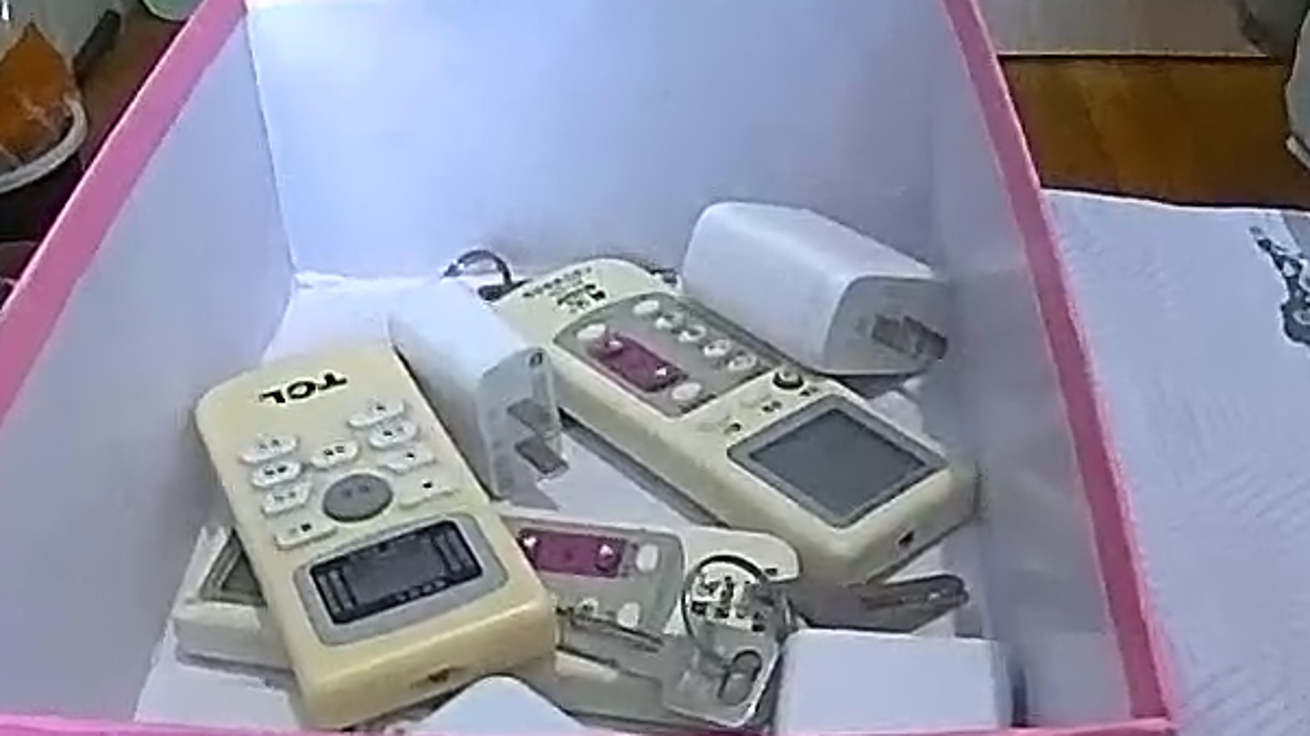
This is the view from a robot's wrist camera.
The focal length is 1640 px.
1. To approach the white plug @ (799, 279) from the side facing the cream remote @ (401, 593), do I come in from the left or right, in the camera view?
Left
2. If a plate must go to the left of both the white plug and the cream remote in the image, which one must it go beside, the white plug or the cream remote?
The cream remote
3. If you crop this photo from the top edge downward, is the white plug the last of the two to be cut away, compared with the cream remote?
No
